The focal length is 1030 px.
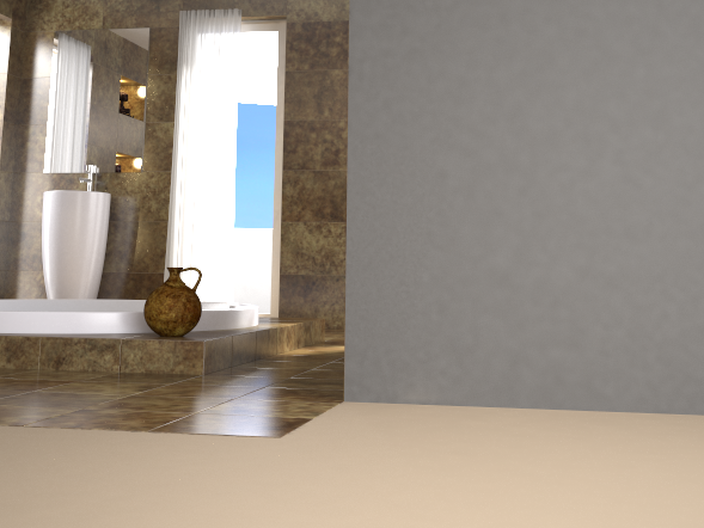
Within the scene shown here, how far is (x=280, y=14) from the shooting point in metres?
7.31

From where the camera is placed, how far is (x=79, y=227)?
7.16 metres

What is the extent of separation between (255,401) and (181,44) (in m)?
4.73

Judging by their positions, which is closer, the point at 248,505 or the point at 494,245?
the point at 248,505

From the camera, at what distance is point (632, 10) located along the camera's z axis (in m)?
3.12

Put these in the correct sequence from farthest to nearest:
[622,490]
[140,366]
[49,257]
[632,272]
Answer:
[49,257] → [140,366] → [632,272] → [622,490]

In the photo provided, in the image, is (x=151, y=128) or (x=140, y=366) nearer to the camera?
(x=140, y=366)

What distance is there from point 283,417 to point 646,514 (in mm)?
1274

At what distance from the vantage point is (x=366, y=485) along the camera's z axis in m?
2.05

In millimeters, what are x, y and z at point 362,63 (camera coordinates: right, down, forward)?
(35, -640, 3288)

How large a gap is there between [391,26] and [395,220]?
2.04 ft

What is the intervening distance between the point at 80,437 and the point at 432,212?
4.10 ft

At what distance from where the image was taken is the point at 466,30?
3.22 m

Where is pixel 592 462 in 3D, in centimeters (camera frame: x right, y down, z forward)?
(51, 41, 231)

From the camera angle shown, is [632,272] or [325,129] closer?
[632,272]

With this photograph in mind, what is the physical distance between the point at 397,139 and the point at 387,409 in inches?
31.9

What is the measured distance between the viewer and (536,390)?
10.4ft

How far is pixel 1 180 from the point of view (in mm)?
7560

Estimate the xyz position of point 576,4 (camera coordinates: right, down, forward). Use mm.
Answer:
(707, -805, 3151)

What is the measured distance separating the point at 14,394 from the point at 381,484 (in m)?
1.70

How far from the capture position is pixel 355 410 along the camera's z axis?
310cm

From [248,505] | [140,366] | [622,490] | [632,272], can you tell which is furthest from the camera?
[140,366]

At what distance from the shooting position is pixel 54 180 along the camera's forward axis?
7646mm
